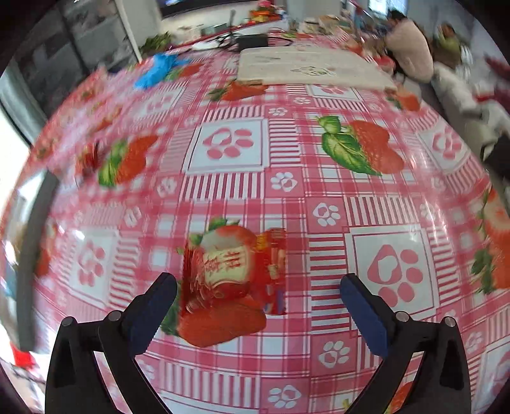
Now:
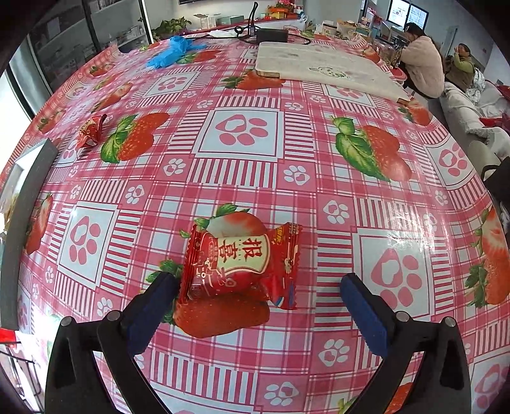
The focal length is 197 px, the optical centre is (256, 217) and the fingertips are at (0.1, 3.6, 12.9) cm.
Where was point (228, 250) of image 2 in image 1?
[211, 264]
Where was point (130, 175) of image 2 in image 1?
[127, 198]
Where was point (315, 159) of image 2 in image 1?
[301, 163]
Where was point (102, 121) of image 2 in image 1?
[97, 148]
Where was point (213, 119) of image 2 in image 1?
[200, 135]
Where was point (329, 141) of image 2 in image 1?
[315, 142]
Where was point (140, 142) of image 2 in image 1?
[133, 166]
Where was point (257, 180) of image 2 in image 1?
[245, 191]
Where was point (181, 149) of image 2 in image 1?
[171, 169]
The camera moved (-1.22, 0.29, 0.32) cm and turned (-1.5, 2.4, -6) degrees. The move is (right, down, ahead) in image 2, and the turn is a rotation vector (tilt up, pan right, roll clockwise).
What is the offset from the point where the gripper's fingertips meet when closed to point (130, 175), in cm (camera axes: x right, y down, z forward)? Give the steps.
Match in image 1: (127, 198)
Lens distortion: large, but it mostly cancels out here
Corrected for the turn = (127, 198) rotated by (1.5, -2.4, 6) degrees = (117, 178)
Parallax in x = 117 - 130 = -13 px
Pixels from centre = 117 - 256 = -139 px
Depth = (focal length * move right - pixels from centre * move ahead) / parallax = (197 * (-1.22) - (-139) * 0.32) / (-13) = (-240.34 - (-44.48)) / (-13) = -195.86 / (-13) = 15.1 cm
Right of the camera: about -11.6 cm
Down from the camera: about -3.9 cm
From the fingertips = (right, down, depth) - fingertips = (-11.6, -3.9, 15.1) - (0.1, 3.6, 12.9) = (-11.7, -7.5, 2.2) cm
Is that point where the fingertips would close? no
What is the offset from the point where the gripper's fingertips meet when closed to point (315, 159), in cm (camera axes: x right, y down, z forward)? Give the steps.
Match in image 1: (301, 163)
Lens distortion: small
Corrected for the turn = (301, 163) rotated by (1.5, -2.4, 6) degrees = (298, 163)
Parallax in x = 298 - 315 = -17 px
Pixels from centre = 298 - 256 = 42 px
Depth = (focal length * move right - pixels from centre * move ahead) / parallax = (197 * (-1.22) - 42 * 0.32) / (-17) = (-240.34 - 13.44) / (-17) = -253.78 / (-17) = 14.9 cm
Right of the camera: about 4.7 cm
Down from the camera: about -4.7 cm
From the fingertips = (right, down, depth) - fingertips = (4.7, -4.7, 14.9) - (0.1, 3.6, 12.9) = (4.6, -8.3, 2.0) cm
Is that point where the fingertips would close? no
